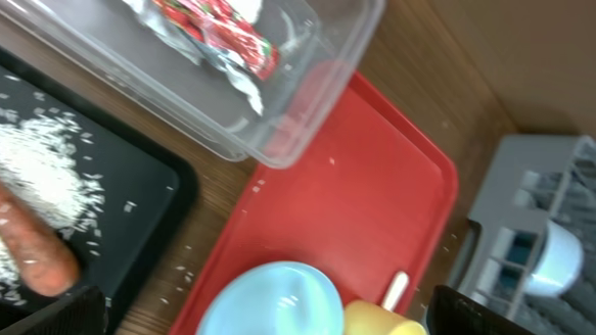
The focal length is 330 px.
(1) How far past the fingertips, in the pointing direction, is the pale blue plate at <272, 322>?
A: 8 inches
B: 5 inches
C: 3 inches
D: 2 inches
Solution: A
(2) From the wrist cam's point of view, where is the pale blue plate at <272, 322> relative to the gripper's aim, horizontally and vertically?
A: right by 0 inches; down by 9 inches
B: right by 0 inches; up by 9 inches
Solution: A
